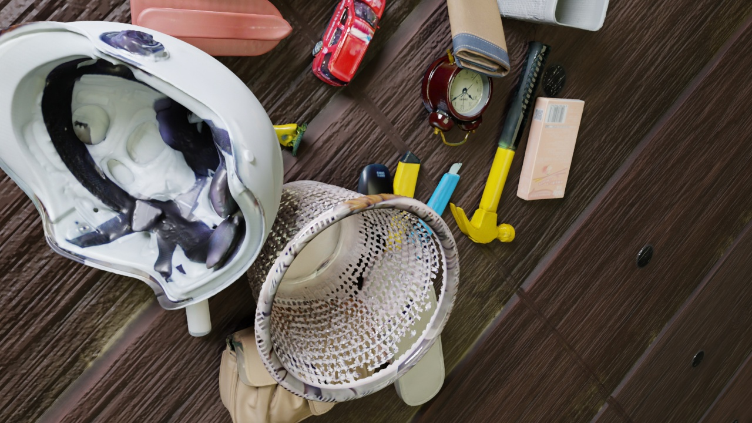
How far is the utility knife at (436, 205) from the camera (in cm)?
77.0
